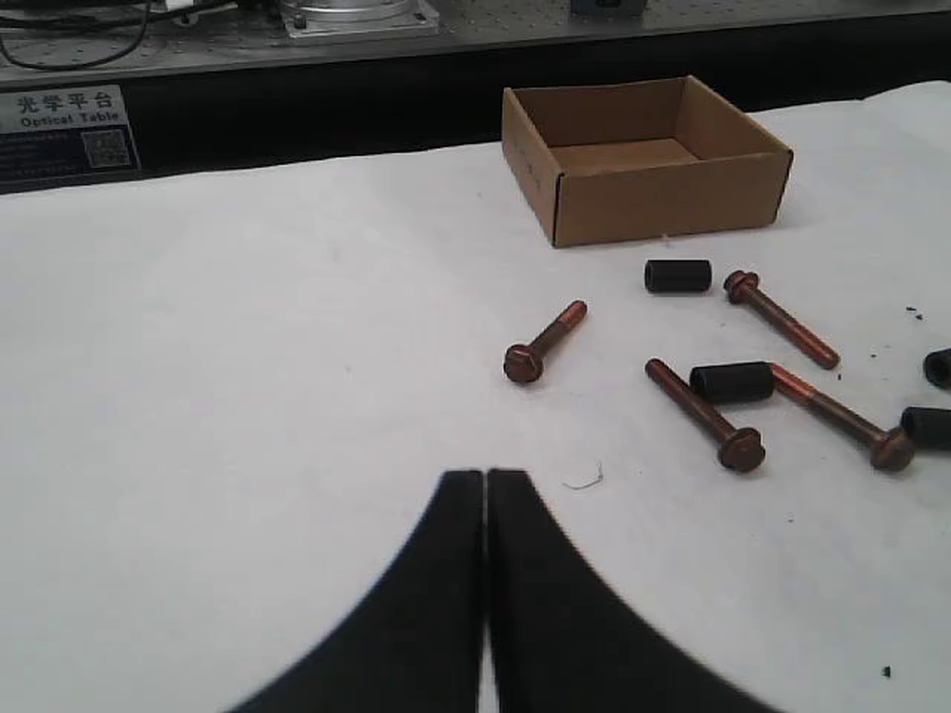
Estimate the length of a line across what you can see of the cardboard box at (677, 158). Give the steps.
Physical span ~ 17.8 cm
Edge pixels: (513, 169), (790, 151)
Span in the image = sqrt((790 - 513)**2 + (169 - 151)**2) = 278 px
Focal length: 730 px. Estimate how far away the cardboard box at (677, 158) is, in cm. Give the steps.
Depth = focal length * physical span / span in the image = 730 * 17.8 / 278 = 46.7 cm
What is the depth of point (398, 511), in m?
0.286
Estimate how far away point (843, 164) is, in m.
0.553
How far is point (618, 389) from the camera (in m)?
0.346
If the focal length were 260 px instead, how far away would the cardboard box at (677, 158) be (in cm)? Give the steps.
Depth = focal length * physical span / span in the image = 260 * 17.8 / 278 = 16.6 cm
